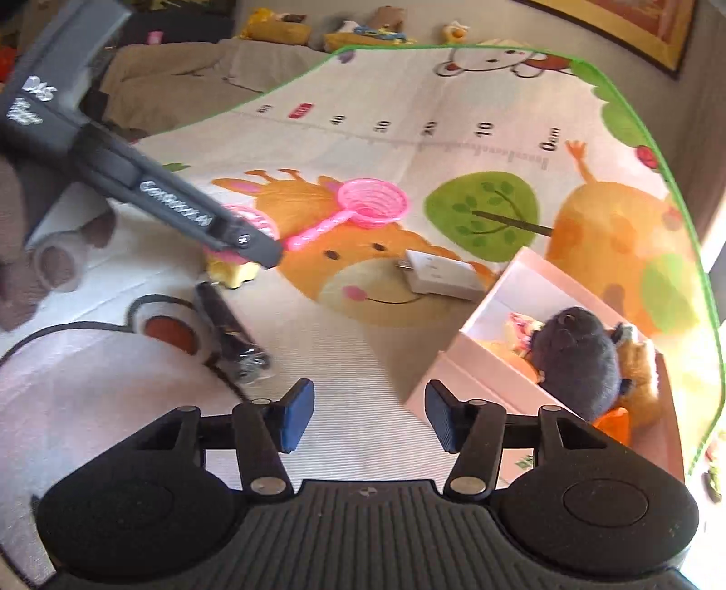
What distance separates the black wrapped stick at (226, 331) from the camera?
19.2 cm.

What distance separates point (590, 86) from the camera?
37.4 cm.

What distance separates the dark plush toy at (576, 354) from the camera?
19.8 cm.

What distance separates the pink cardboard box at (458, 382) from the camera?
17.0 cm.

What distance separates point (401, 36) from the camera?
101.6 cm.

